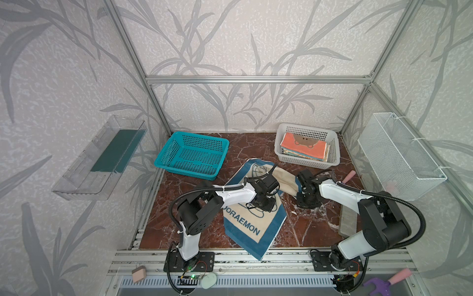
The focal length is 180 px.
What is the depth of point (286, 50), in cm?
88.5
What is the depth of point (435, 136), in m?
0.668
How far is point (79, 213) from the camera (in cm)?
62.4
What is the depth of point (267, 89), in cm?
105.0
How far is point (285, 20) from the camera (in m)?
0.785
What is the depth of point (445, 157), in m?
0.635
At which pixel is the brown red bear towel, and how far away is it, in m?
(311, 145), 1.107 m
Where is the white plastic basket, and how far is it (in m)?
(317, 148), 1.094 m
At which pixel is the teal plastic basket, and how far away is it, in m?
(186, 154), 1.130 m
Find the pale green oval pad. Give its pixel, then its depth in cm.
(209, 279), 70.3 cm
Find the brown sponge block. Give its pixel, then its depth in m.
(139, 273), 0.714 m
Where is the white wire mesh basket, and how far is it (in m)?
(411, 173), 0.617 m
